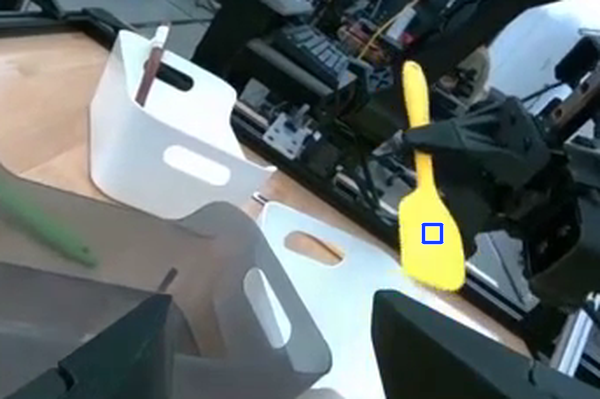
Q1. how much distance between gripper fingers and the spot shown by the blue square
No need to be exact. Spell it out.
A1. twenty-six centimetres

